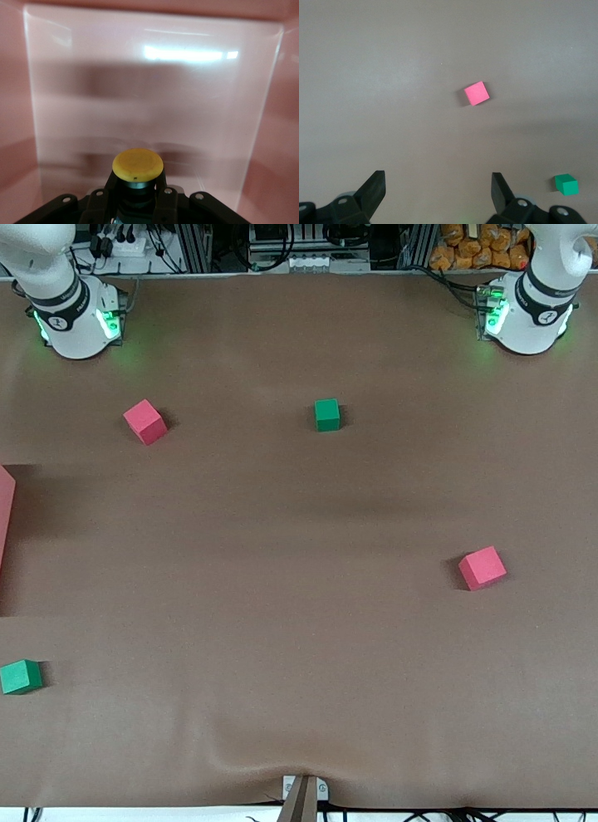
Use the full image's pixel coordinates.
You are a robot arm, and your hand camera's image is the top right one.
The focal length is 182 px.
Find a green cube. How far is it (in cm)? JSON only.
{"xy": [566, 184], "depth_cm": 61.1}
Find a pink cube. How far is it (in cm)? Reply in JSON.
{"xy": [476, 93], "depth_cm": 56.6}
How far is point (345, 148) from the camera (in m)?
0.67
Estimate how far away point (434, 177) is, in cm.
67.4
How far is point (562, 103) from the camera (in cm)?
62.1
